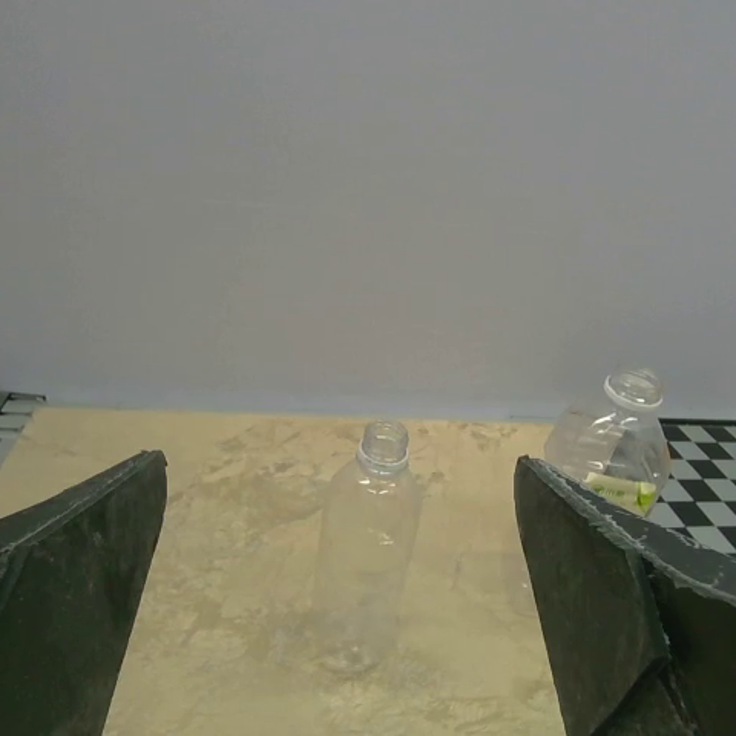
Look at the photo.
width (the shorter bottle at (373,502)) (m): 0.060
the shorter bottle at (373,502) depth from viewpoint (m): 0.365
